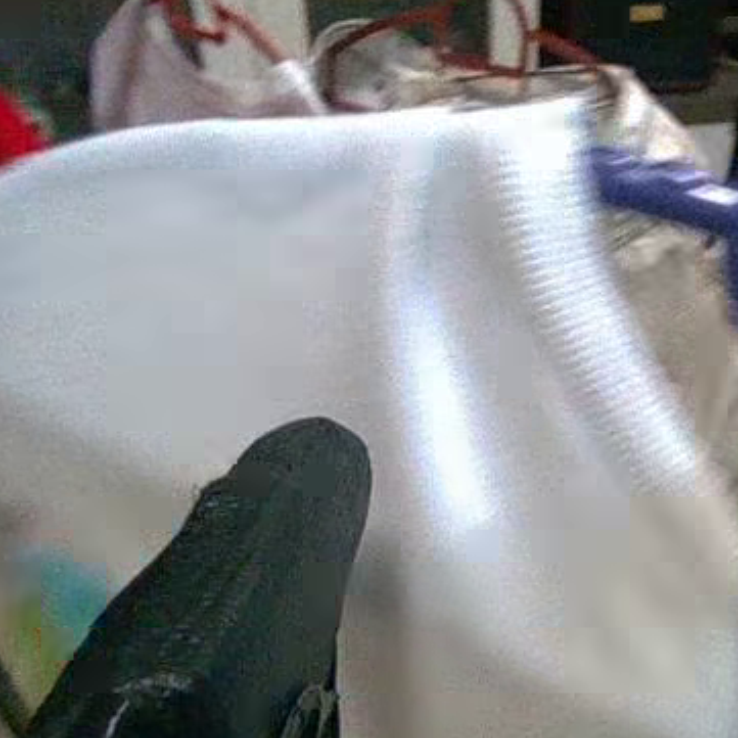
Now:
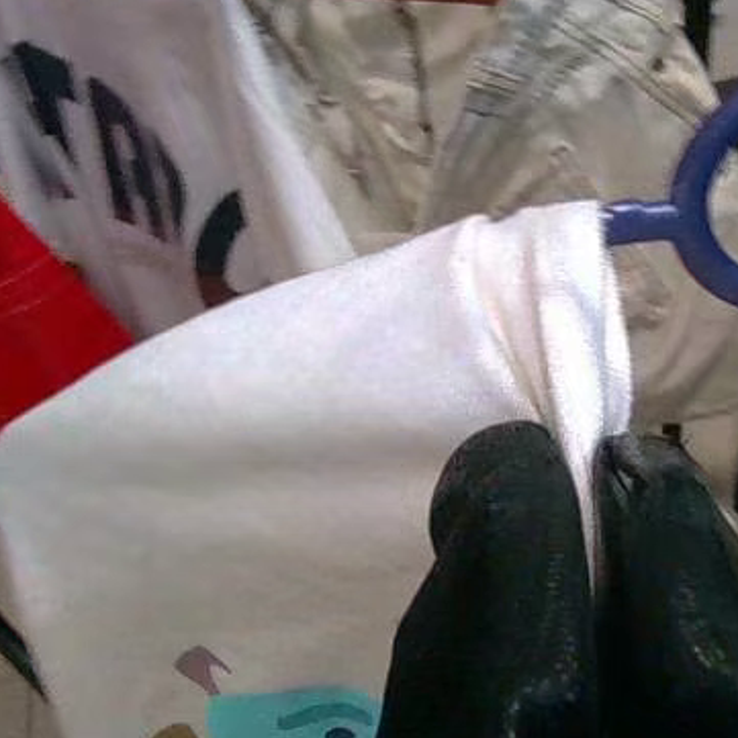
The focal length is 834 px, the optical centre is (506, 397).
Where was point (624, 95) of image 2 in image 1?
[676, 266]
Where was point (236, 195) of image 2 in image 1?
hidden
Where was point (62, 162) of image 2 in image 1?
hidden
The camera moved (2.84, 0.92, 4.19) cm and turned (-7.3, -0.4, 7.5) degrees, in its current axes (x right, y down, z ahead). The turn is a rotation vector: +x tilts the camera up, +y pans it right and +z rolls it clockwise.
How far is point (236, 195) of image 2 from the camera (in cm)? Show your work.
In image 1: hidden, so can't triangulate
Estimated depth ~ 43.7 cm
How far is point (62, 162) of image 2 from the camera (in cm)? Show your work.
In image 1: hidden, so can't triangulate
Estimated depth ~ 55.1 cm
